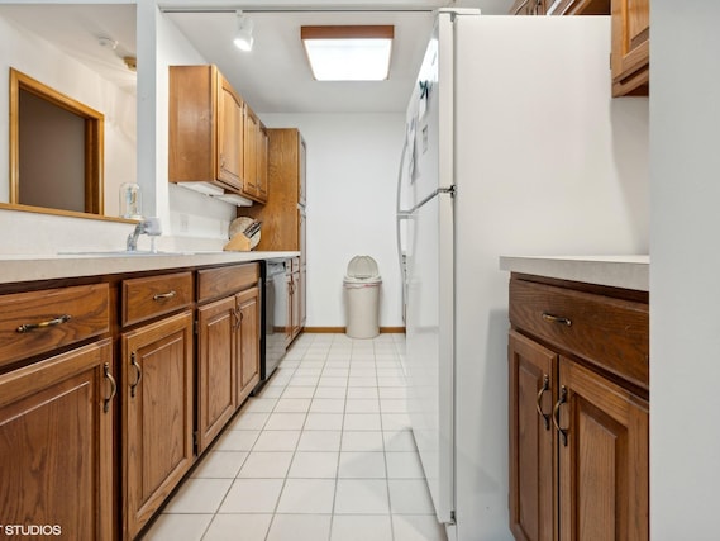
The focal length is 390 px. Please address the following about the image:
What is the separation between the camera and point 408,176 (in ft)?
6.28

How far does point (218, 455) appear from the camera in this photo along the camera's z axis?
5.80 ft

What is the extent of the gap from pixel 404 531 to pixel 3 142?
7.52 feet

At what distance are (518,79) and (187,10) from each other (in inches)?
89.2

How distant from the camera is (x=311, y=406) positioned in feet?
7.64

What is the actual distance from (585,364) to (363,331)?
137 inches

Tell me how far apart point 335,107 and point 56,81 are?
2557 millimetres

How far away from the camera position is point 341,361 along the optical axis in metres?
3.30

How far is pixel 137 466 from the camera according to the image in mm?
1091

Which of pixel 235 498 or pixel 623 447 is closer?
pixel 623 447

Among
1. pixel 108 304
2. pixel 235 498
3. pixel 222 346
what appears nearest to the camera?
pixel 108 304

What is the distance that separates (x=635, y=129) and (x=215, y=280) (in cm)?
161

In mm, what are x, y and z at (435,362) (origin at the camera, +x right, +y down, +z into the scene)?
(240, 292, 1238)

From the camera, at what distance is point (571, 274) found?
73cm

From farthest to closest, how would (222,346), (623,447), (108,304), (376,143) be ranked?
(376,143), (222,346), (108,304), (623,447)

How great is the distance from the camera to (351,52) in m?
2.98

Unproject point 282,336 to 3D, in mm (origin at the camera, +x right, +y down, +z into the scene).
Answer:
(-602, 514, 3064)

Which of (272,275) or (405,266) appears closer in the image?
(405,266)

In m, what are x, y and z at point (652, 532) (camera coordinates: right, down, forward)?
(0.32, 0.28, 0.42)

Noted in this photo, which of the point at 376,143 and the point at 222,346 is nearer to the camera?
the point at 222,346

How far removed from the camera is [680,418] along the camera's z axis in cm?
37

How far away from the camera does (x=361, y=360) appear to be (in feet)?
10.9

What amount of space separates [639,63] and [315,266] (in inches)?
147
